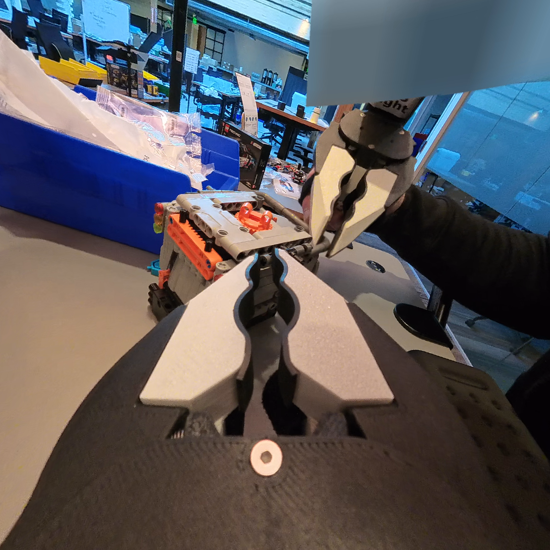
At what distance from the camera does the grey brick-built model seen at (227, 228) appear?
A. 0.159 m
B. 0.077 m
A
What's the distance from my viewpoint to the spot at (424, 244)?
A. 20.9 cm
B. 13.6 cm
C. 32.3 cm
C
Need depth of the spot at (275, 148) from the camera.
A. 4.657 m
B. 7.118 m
A
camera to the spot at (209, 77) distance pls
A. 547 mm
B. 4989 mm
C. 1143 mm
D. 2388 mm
B
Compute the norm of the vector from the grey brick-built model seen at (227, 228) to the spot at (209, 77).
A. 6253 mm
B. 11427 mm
A
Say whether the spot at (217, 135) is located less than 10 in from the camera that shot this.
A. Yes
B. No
B
